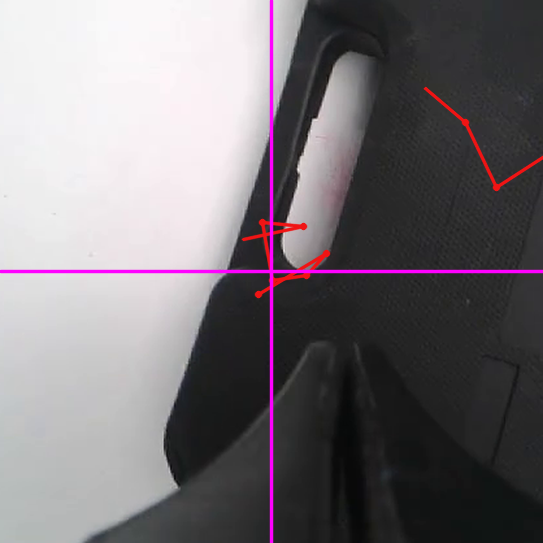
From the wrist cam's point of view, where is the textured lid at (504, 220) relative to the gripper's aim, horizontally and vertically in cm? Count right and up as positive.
+5.8, +0.4

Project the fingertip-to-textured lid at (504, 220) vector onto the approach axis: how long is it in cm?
10.9

